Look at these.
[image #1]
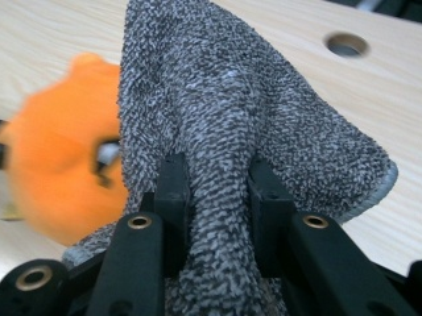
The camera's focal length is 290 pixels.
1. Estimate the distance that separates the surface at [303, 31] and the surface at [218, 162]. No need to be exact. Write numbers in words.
Thirty-five centimetres.
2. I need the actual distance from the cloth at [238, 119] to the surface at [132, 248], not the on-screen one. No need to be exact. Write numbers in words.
Five centimetres.
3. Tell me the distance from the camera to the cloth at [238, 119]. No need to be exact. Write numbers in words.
Nine centimetres.
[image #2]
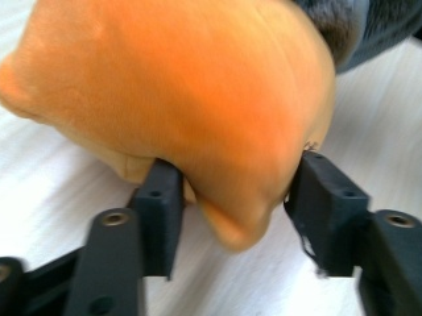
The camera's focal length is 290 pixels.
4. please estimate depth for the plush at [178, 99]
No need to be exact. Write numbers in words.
Eight centimetres.
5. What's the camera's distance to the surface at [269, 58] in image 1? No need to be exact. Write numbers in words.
Twelve centimetres.
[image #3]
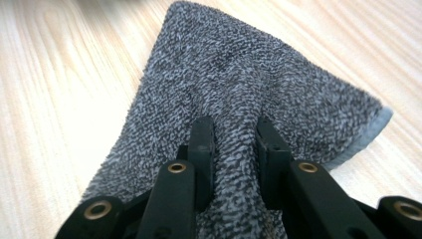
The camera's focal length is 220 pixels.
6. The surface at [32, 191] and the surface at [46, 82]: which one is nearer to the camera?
The surface at [32, 191].
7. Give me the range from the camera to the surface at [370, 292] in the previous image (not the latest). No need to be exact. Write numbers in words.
Seven centimetres.
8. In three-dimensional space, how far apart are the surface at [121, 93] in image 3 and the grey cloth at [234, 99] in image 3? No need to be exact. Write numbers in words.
Eight centimetres.
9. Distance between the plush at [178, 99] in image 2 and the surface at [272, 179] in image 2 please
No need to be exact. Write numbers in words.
Three centimetres.
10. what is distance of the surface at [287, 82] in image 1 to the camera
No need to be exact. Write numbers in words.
Eleven centimetres.
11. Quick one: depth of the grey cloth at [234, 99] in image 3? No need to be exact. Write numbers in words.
Ten centimetres.
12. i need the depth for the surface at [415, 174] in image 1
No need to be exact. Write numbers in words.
Twenty-six centimetres.
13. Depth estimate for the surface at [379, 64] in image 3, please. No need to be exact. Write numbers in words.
Fifteen centimetres.
